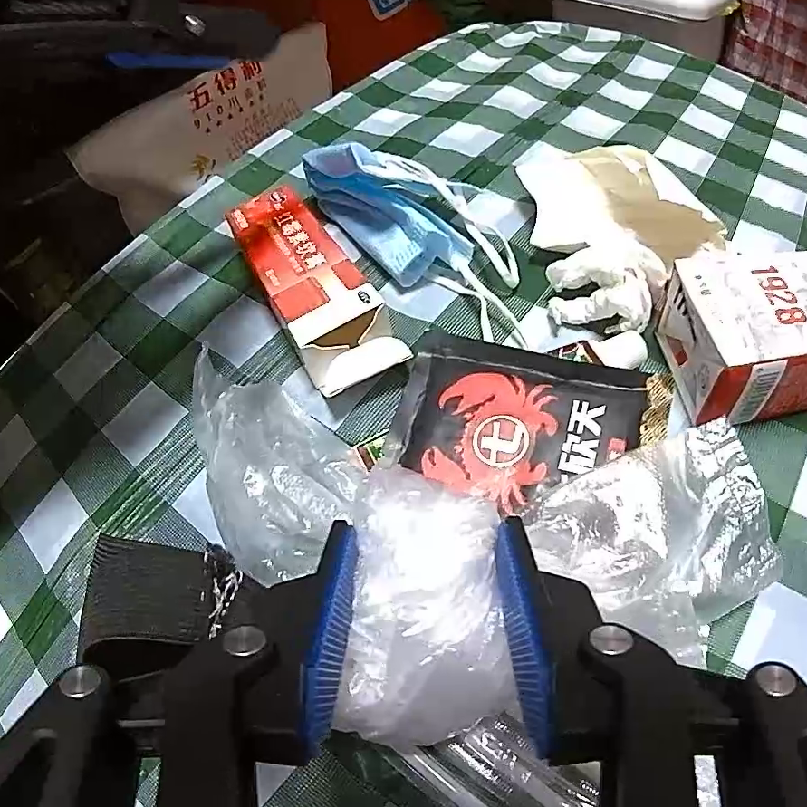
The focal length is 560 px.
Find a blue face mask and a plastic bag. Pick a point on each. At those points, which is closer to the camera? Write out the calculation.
Blue face mask: at (368, 191), depth: about 22.8 cm
Plastic bag: at (282, 477), depth: about 14.2 cm
Compare the depths: 14.2 < 22.8
Answer: plastic bag
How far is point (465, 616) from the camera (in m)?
0.11
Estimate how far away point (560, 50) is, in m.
0.37
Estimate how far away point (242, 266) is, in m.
0.25
